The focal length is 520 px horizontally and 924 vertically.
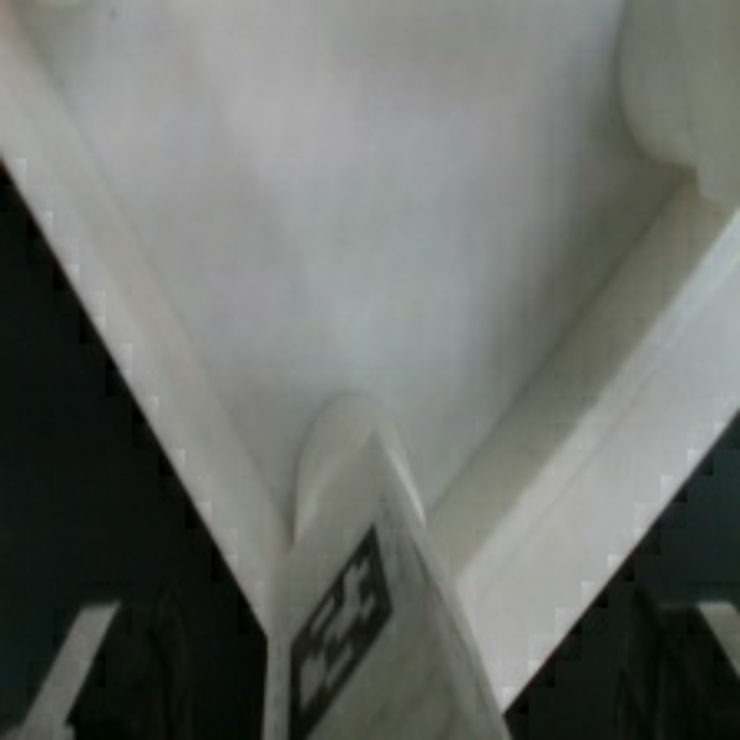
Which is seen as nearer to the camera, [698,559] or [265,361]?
[265,361]

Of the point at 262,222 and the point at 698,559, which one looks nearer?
the point at 262,222

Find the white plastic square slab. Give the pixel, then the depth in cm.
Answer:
(365, 232), 14.4 cm

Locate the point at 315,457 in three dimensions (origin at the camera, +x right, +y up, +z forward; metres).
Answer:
(-0.016, -0.014, 0.139)

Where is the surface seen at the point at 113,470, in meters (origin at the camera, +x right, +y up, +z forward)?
(-0.073, -0.017, 0.146)

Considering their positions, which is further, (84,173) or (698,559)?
(698,559)

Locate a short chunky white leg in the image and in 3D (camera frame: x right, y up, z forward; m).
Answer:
[351, 622], at (-0.004, -0.024, 0.085)

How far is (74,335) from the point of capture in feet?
0.46

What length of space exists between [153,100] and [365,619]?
0.10 m

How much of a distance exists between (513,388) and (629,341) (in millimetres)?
33

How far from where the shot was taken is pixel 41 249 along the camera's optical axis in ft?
0.44

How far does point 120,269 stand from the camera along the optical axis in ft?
0.40

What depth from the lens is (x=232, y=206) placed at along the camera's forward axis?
0.454 ft

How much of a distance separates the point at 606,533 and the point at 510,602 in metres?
0.03

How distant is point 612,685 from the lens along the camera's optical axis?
0.18 metres

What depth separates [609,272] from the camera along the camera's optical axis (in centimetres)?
15.4

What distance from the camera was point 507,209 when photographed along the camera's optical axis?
147 mm

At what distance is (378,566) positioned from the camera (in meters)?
0.09

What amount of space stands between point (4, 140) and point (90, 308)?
0.03 meters
